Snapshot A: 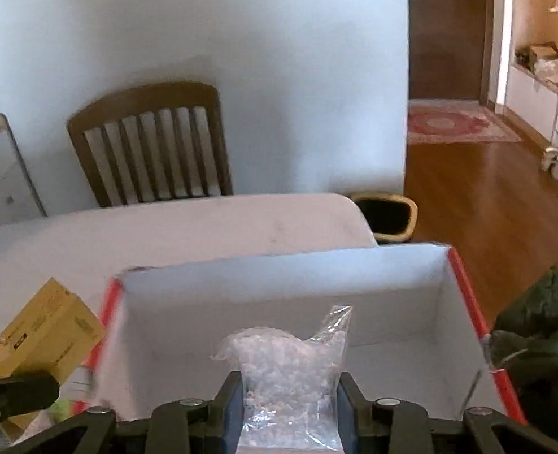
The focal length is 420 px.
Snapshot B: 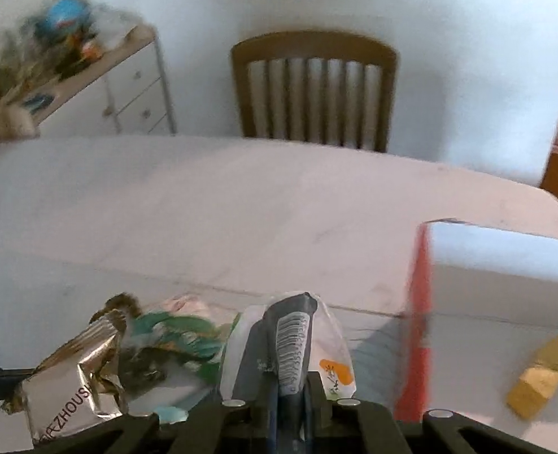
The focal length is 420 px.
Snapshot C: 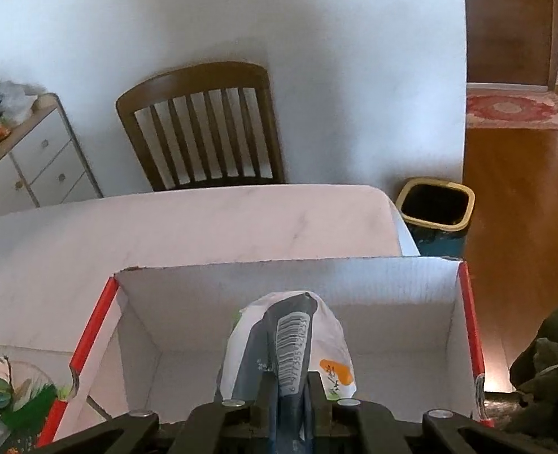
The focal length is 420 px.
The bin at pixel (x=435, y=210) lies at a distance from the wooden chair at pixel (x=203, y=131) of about 0.78 metres.
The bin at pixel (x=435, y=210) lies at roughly 1.33 metres from the camera.
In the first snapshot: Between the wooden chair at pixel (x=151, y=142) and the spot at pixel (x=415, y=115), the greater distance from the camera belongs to the spot at pixel (x=415, y=115).
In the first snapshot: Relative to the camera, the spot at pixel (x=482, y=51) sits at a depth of 2.60 metres.
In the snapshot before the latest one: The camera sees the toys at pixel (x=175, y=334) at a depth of 0.35 metres.
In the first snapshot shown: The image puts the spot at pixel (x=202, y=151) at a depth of 1.20 metres.
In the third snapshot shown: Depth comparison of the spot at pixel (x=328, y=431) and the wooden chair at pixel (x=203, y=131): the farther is the wooden chair at pixel (x=203, y=131).
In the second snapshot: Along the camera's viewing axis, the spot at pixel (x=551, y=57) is 1.00 metres out.
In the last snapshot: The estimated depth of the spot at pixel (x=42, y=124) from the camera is 1.20 metres.
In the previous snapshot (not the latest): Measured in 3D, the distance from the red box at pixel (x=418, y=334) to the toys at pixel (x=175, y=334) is 0.20 metres.
